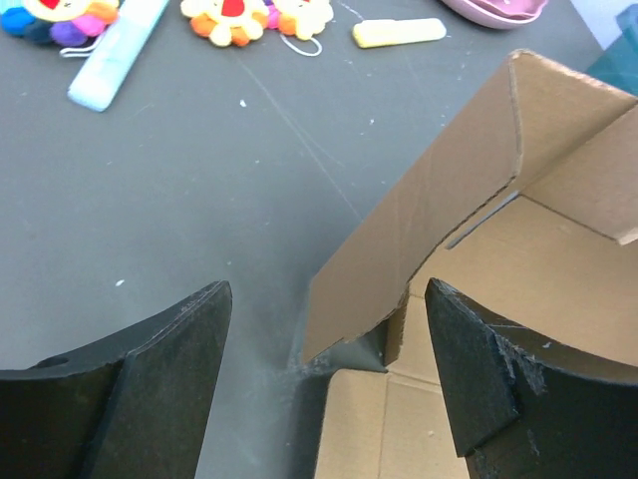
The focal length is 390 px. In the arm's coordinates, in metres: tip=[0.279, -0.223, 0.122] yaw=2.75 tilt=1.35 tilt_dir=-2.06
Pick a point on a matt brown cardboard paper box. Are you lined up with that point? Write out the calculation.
Matt brown cardboard paper box: at (514, 210)
Going straight down, the gripper lands at: (262, 343)
Offset right in the picture ≈ 0.108 m
Offset up in the picture ≈ 0.058 m
Picture right, in the arm's axes = (cos(yaw), sin(yaw)) = (cos(2.75), sin(2.75)) = (-0.924, 0.382)
Picture up, in the arm's axes = (-sin(yaw), cos(yaw)) = (-0.382, -0.924)
Move = offset right × picture right + offset up × picture up = 0.108 × (-0.924, 0.382) + 0.058 × (-0.382, -0.924) = (-0.122, -0.012) m
Target = tip + move = (0.279, -0.223) + (-0.122, -0.012) = (0.157, -0.235) m
Length of the move = √((-0.122)² + (-0.012)²) = 0.123 m
Lined up (within 0.02 m)? 0.123 ≥ 0.02, so no
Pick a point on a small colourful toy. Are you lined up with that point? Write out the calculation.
Small colourful toy: at (229, 22)
Going straight down, the gripper lands at: (262, 343)
Offset right in the picture ≈ -0.051 m
Offset up in the picture ≈ 0.237 m
Picture right, in the arm's axes = (cos(yaw), sin(yaw)) = (cos(2.75), sin(2.75)) = (-0.924, 0.382)
Picture up, in the arm's axes = (-sin(yaw), cos(yaw)) = (-0.382, -0.924)
Move = offset right × picture right + offset up × picture up = -0.051 × (-0.924, 0.382) + 0.237 × (-0.382, -0.924) = (-0.043, -0.238) m
Target = tip + move = (0.279, -0.223) + (-0.043, -0.238) = (0.236, -0.461) m
Length of the move = √((-0.043)² + (-0.238)²) = 0.242 m
Lined up (within 0.02 m)? 0.242 ≥ 0.02, so no
